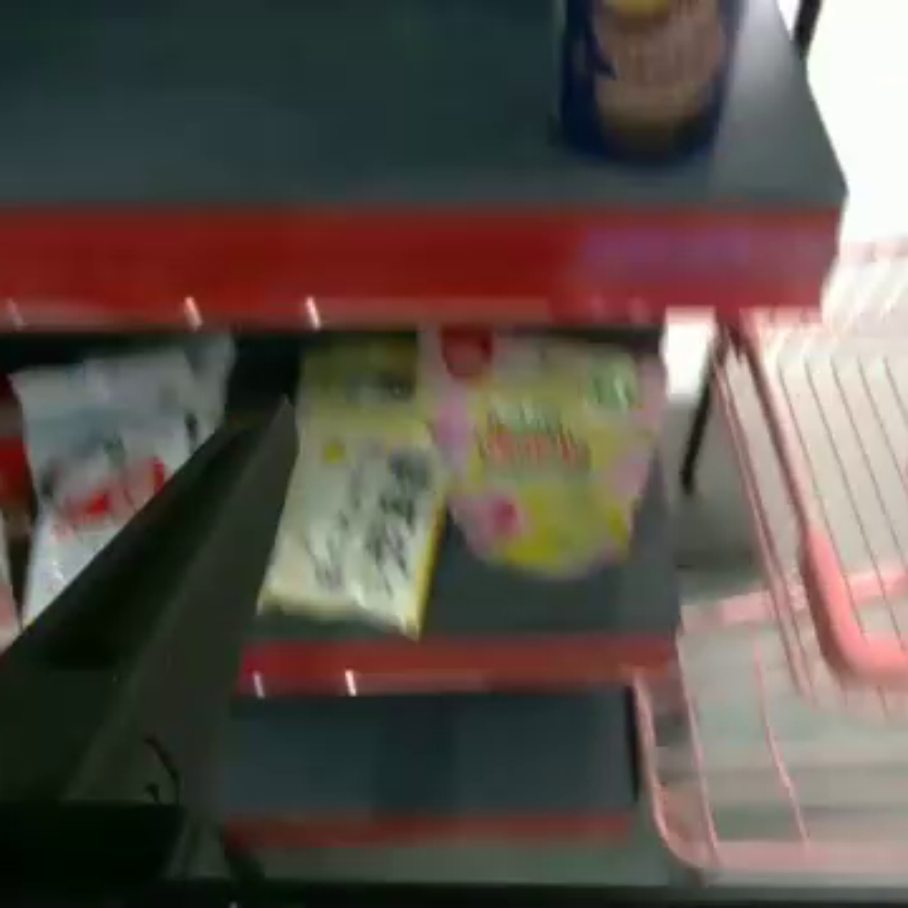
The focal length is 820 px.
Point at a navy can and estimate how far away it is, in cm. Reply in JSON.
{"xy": [651, 61], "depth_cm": 26.5}
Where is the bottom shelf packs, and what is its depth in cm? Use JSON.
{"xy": [372, 493], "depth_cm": 67.9}
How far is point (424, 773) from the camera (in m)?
0.97
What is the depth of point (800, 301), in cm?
31.8
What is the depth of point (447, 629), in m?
0.65
